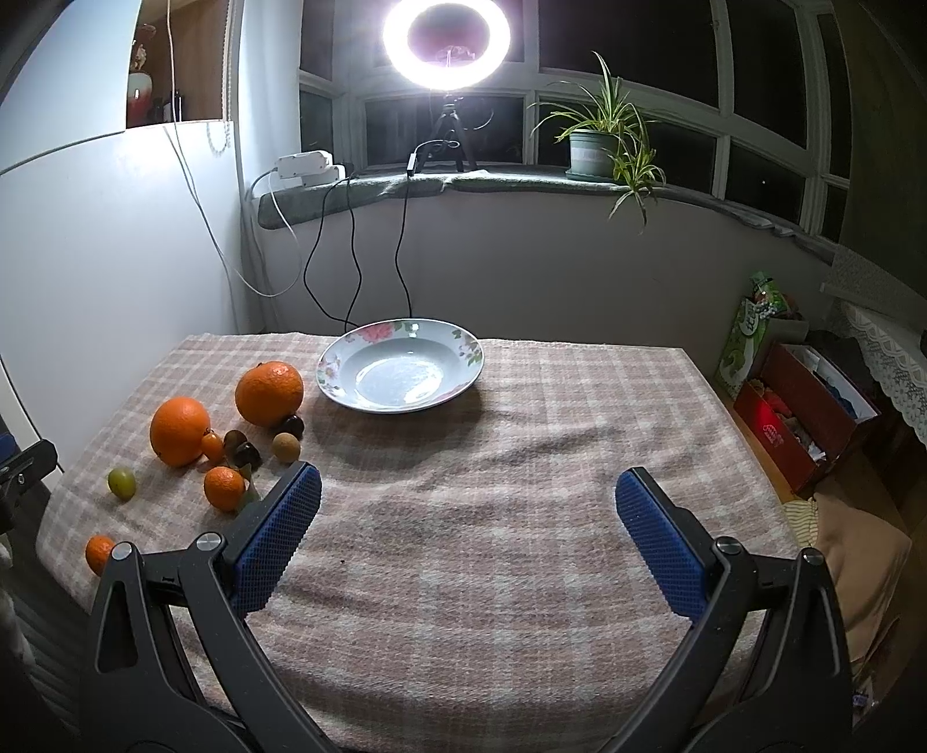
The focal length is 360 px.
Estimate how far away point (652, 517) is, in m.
0.08
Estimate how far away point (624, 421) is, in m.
0.34
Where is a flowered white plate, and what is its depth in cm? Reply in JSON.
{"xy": [400, 364], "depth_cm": 41.0}
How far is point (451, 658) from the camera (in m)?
0.16
